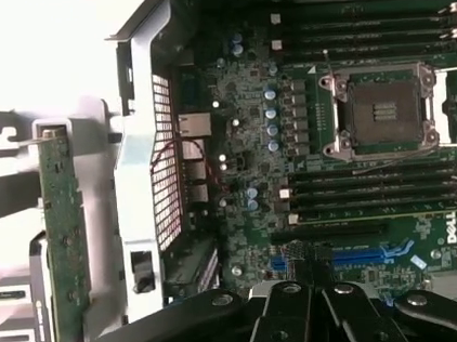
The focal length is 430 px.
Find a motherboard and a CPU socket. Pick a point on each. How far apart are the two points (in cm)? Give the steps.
Motherboard: pixel (375, 134), depth: about 34.6 cm
CPU socket: pixel (381, 103), depth: about 34.6 cm
Difference in the image plane: about 2.6 cm
Depth difference = 34.6 - 34.6 = 0.0 cm
Distance = sqrt(difference in the image plane^2 + depth difference^2) = sqrt(2.6^2 + 0.0^2) = 2.6 cm
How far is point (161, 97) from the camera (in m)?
0.287
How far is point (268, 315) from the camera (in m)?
0.092
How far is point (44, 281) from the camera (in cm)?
28.4
